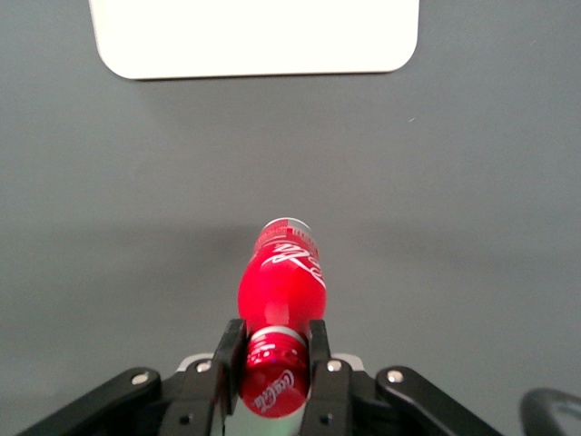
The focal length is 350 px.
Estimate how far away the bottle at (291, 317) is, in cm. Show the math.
Actual span ≈ 3.7 cm
Edges: (242, 317), (320, 317)
Apparent span = 320 − 242 = 78 px
Distance = focal length × actual span / apparent span = 350 × 3.7 / 78 = 16.6 cm
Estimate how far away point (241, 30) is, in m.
0.399
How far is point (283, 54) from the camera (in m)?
0.409
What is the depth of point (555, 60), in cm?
42.4
